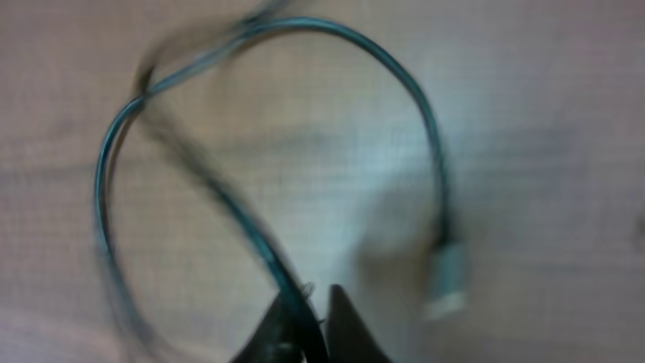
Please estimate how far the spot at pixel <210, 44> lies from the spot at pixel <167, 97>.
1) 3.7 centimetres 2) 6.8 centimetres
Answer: 1
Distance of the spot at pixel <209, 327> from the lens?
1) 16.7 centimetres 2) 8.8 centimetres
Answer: 1
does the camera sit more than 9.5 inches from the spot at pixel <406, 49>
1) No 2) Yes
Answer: 1
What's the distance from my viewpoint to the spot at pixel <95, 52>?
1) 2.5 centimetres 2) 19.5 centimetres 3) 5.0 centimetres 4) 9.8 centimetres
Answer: 2
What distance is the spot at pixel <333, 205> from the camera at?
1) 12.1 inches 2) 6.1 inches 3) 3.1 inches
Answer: 2
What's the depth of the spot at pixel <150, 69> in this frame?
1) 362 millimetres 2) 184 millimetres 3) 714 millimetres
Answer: 2
